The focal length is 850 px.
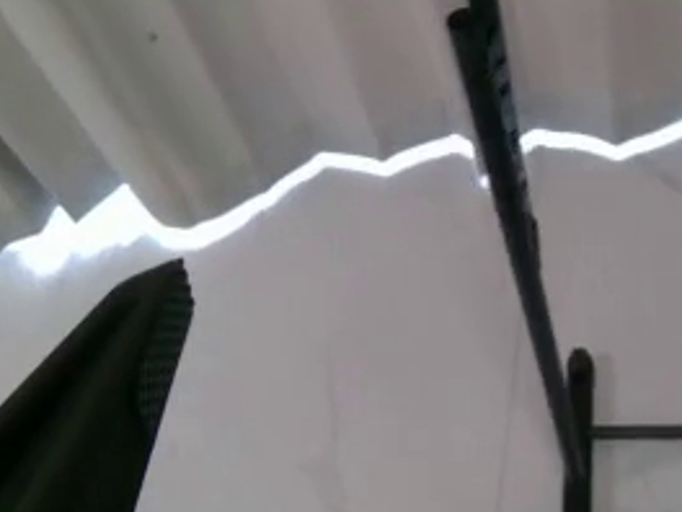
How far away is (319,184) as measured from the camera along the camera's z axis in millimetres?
1491

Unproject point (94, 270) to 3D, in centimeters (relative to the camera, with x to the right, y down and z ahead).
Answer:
(-42.3, 2.8, 152.9)

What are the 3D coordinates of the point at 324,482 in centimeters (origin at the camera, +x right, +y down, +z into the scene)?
(-2.0, 32.5, 119.6)

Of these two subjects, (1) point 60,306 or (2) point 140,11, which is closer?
(2) point 140,11

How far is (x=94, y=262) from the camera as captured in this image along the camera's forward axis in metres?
1.540

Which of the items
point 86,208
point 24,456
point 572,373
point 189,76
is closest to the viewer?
point 24,456

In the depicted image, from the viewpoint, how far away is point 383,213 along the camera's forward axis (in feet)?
4.656

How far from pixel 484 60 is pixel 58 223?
1.209 metres

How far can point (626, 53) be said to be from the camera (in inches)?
47.70

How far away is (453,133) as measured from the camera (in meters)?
1.402

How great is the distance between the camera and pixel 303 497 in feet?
3.913

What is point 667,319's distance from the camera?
1175mm

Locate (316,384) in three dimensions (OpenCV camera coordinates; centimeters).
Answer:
(-3.3, 19.7, 128.8)

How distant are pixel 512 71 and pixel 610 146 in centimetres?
22.1

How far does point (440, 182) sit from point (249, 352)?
42.2 cm

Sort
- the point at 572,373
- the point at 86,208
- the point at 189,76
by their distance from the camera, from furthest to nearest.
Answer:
1. the point at 86,208
2. the point at 189,76
3. the point at 572,373

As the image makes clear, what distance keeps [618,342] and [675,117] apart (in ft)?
1.254

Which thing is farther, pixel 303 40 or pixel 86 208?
pixel 86 208

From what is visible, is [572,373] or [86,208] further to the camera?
[86,208]

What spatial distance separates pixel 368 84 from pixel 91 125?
1.429 ft

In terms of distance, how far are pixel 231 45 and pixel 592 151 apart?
23.64 inches

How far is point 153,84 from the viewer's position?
136.3 cm

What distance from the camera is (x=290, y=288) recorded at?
139.8 centimetres
